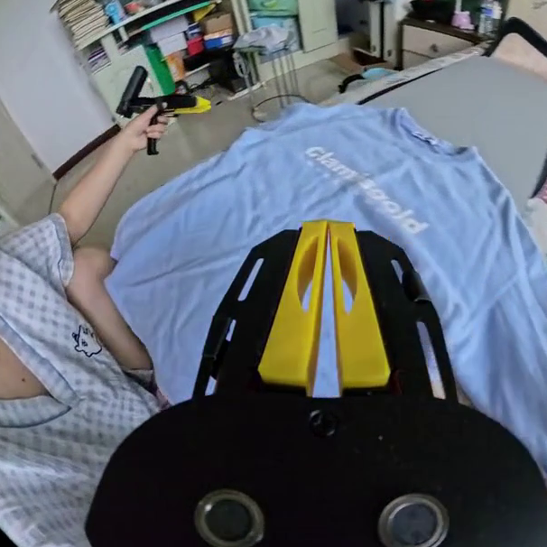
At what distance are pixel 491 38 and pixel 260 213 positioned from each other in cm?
167.3

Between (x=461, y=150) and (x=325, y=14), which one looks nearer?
(x=461, y=150)

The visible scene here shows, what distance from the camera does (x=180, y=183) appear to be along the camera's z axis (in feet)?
1.580

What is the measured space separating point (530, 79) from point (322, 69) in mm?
1698

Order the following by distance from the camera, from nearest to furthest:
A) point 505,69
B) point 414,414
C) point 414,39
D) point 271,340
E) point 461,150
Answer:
point 414,414
point 271,340
point 461,150
point 505,69
point 414,39

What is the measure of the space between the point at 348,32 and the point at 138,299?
2909 millimetres

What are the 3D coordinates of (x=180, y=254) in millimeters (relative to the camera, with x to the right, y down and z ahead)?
(-151, -26, 401)

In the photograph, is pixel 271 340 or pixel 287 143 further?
pixel 287 143

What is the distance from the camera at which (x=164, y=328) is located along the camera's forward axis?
357mm

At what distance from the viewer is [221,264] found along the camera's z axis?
14.82 inches

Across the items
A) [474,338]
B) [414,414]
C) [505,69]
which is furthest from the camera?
[505,69]

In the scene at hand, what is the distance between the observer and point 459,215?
0.304 metres

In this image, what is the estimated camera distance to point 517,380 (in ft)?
0.621

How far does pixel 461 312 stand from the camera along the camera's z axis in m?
0.244

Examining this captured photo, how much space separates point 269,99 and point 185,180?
1.508 m

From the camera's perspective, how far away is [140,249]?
42.2 cm

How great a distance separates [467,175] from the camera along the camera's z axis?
1.091 feet

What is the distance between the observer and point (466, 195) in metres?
0.316

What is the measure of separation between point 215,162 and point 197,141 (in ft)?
4.107

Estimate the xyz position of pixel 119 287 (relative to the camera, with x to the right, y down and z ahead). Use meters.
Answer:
(-0.267, 0.033, 0.408)

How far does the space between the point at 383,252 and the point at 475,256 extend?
289 mm

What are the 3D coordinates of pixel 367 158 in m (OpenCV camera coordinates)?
(0.169, -0.208, 0.406)

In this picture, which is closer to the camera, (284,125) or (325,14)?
(284,125)
